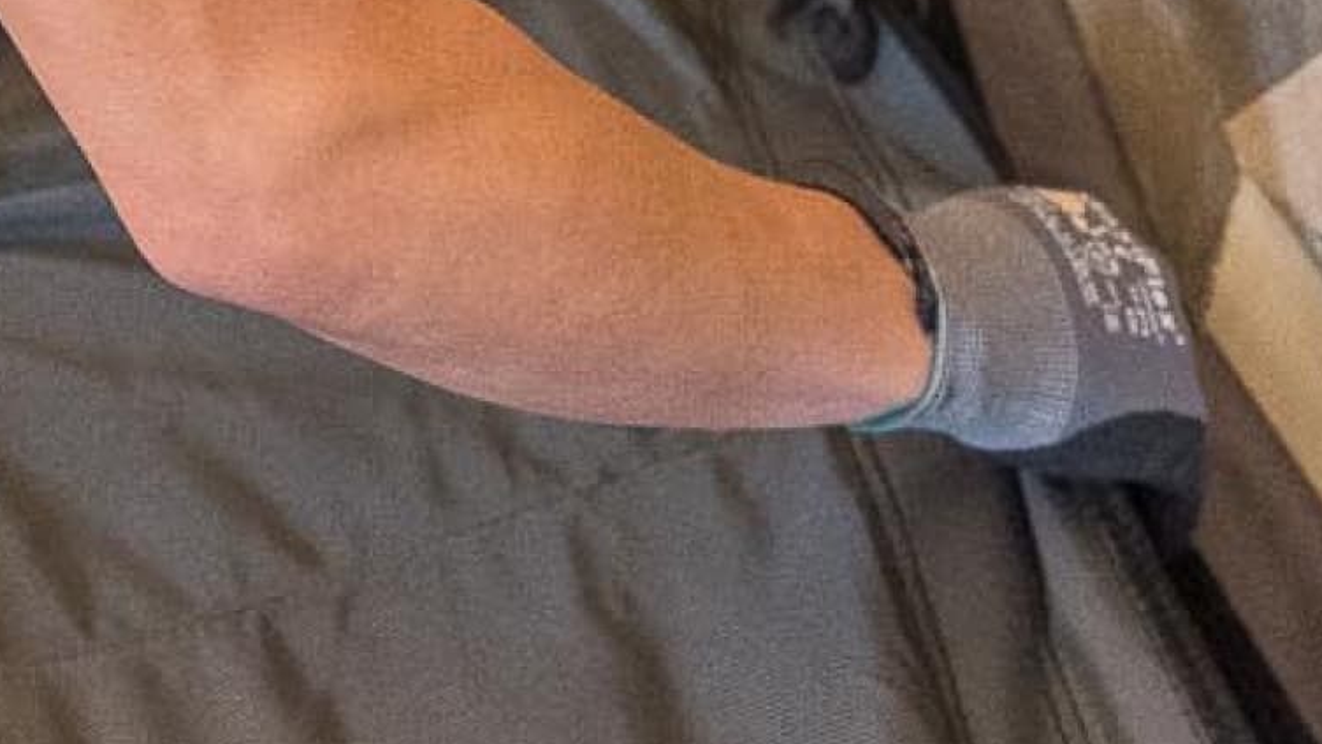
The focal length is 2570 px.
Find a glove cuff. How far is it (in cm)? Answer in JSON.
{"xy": [918, 298], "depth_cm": 80.7}
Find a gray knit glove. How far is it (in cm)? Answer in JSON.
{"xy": [1053, 340], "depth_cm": 82.3}
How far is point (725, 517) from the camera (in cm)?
86.8
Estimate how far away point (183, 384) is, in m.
0.903
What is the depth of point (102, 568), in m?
0.862
